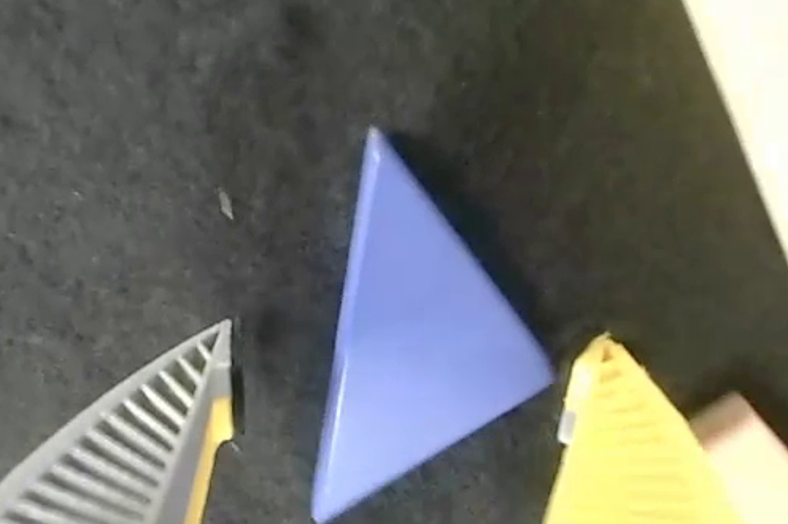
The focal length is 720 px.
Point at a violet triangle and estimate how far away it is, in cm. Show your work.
Position in the image: (424, 342)
Opposite edges: (338, 325), (551, 356)
Size in pixels = sqrt((551 - 338)^2 + (356 - 325)^2) = 215 px
Real size: about 3.7 cm
Depth = focal length * real size / size in pixels = 720 * 3.7 / 215 = 12.4 cm
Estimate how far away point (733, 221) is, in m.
0.112
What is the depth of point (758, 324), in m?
0.114
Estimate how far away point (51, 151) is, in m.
0.133
